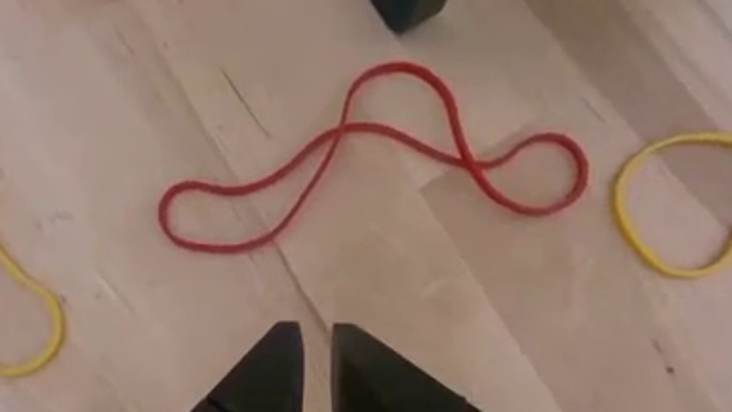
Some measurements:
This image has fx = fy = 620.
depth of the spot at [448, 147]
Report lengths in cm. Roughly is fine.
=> That's 20 cm.
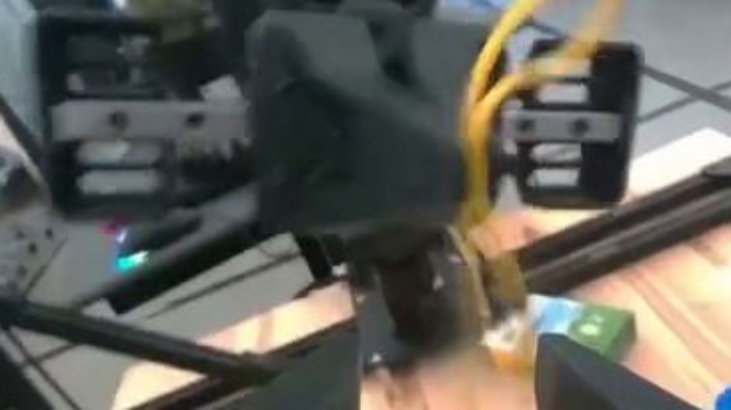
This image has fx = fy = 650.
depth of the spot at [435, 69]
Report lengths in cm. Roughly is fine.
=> That's 17 cm.
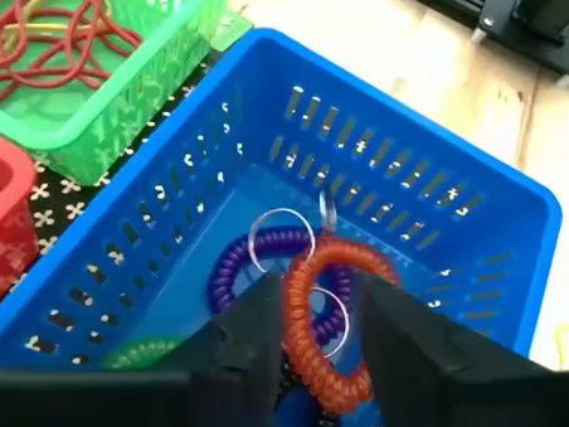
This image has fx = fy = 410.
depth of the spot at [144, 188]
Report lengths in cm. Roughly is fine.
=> That's 11 cm.
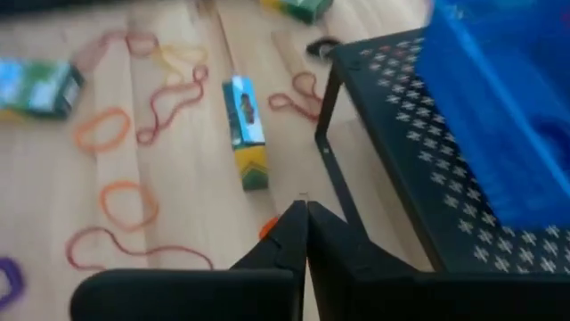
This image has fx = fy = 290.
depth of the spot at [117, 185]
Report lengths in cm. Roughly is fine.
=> That's 32 cm.
